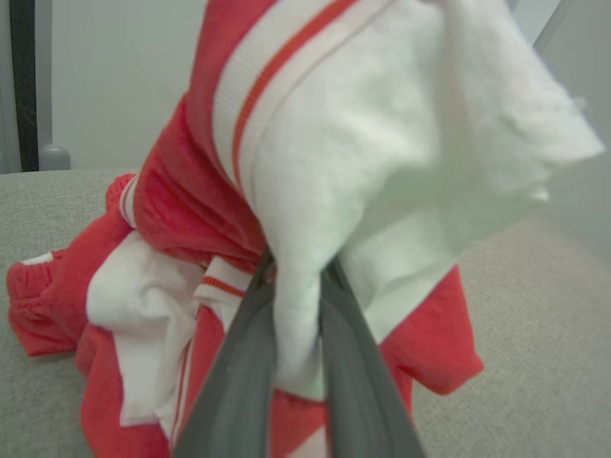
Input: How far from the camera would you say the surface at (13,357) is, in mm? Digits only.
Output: 125
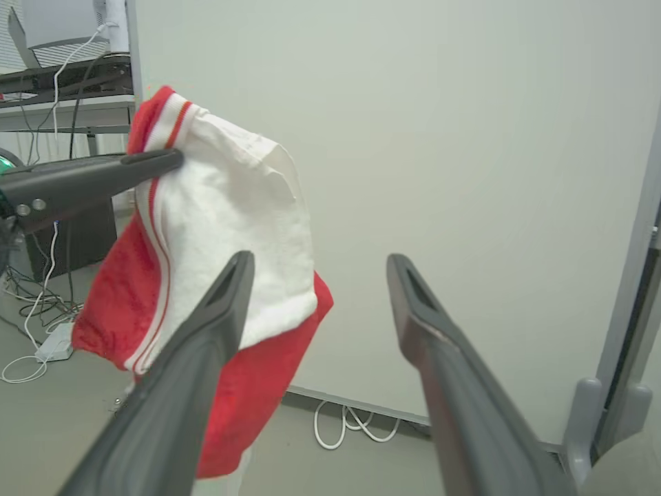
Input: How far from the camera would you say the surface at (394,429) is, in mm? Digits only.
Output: 797
